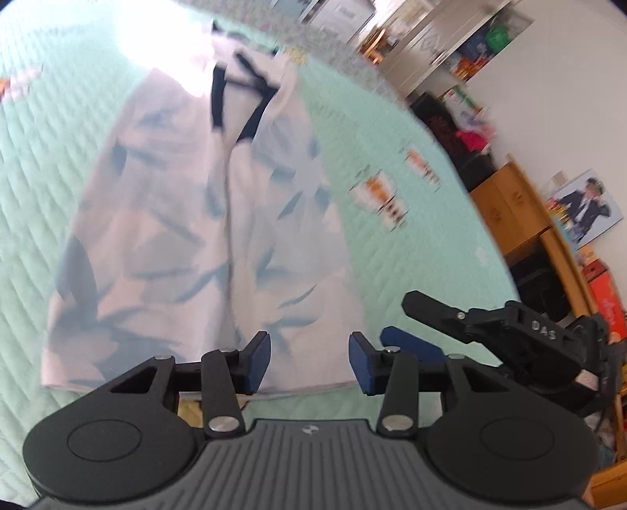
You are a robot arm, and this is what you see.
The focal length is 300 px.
- Estimate depth: point (505, 133). Tell me briefly.
- Looks like 157.6 cm.
- Hey, which is nearer the camera, point (124, 135) or point (429, 127)? Tell me briefly.
- Point (124, 135) is in front.
- Point (272, 409) closer than point (546, 343)? Yes or no?
- No.
